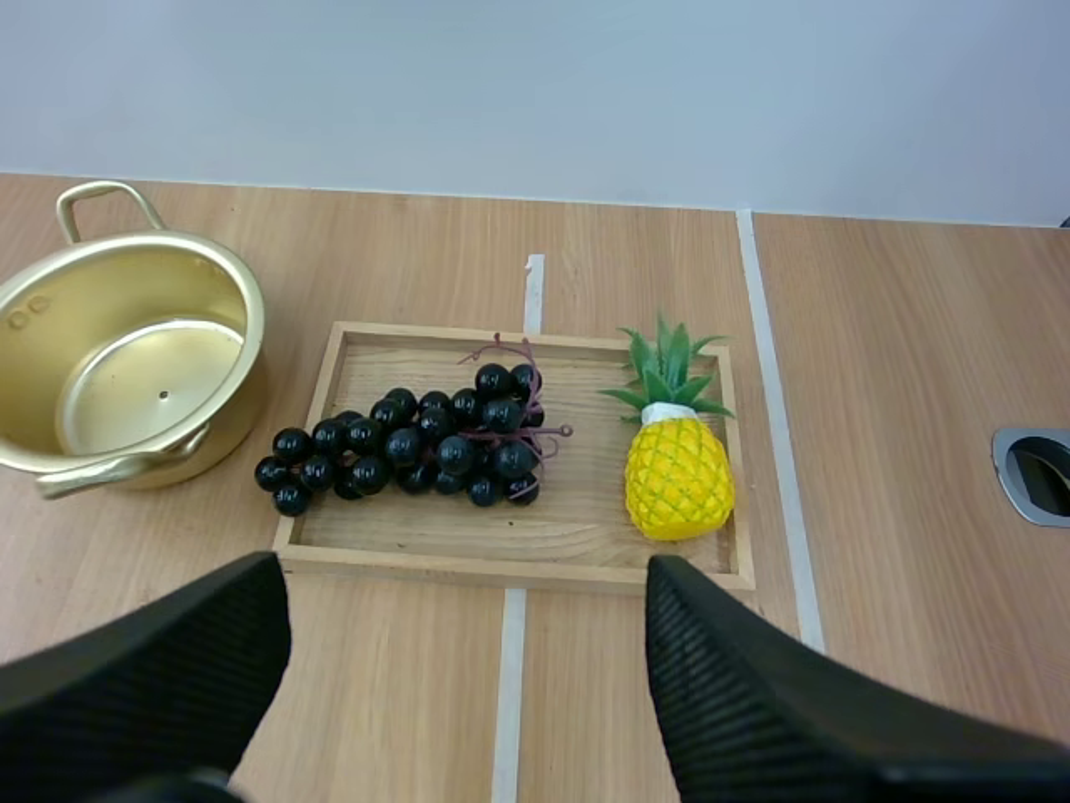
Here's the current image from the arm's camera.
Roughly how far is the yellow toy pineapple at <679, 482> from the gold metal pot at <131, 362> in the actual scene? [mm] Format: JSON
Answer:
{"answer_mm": 356}
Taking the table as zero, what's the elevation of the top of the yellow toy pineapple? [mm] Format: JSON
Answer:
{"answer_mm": 68}
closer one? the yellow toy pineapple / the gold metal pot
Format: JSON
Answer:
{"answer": "yellow toy pineapple"}
